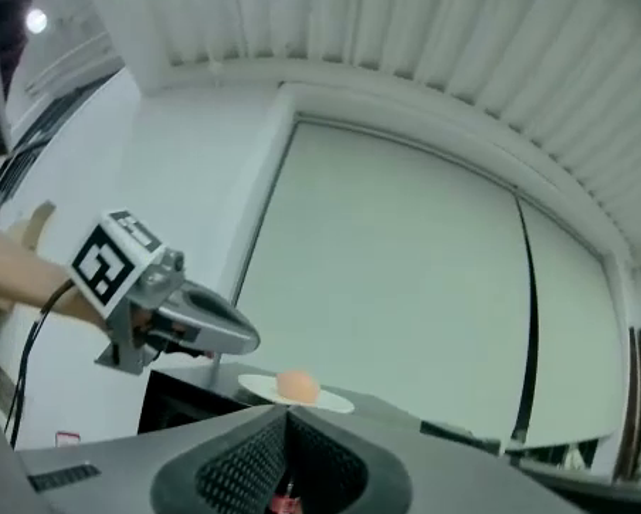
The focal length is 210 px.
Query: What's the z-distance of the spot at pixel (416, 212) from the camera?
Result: That's 114.3 cm.
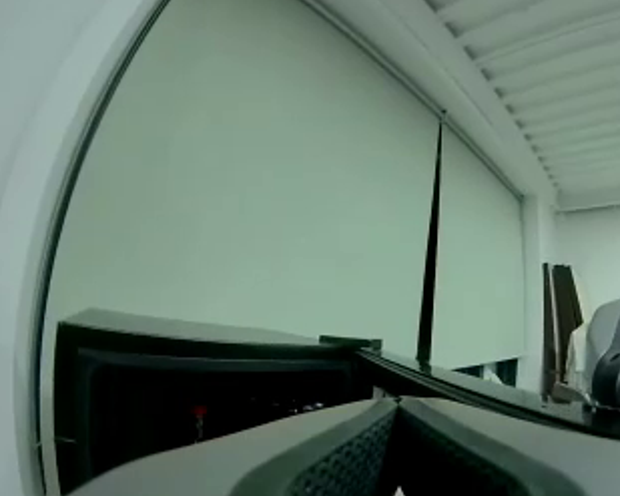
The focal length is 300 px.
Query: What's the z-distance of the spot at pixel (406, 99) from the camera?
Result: That's 173.3 cm.
